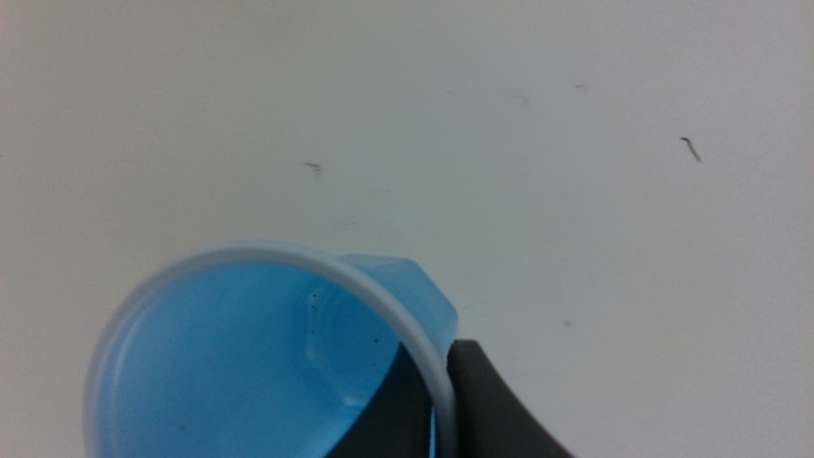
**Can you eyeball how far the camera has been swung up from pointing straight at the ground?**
12°

